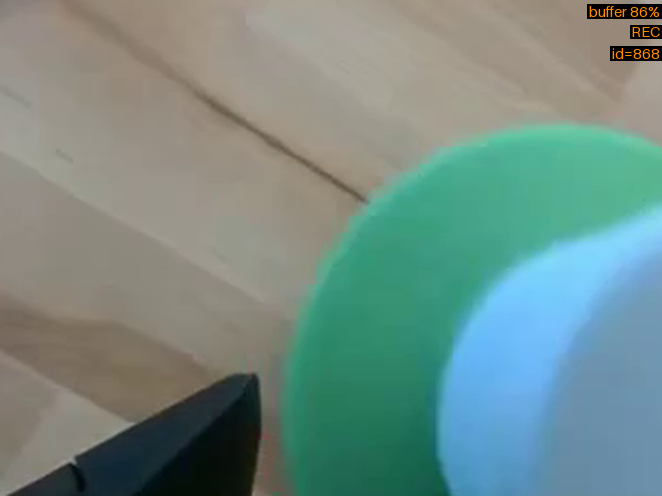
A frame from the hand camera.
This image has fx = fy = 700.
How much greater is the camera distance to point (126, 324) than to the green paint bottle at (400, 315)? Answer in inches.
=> 5.1 inches.
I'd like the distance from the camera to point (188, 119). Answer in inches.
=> Approximately 7.6 inches.
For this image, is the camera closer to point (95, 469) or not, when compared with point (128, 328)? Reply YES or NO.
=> YES
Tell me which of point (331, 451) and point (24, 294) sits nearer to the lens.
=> Point (331, 451).
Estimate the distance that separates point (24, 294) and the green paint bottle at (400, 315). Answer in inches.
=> approx 6.1 inches
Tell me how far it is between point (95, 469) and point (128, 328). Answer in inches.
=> Roughly 4.6 inches.
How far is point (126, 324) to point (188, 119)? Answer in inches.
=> Looks like 2.2 inches.
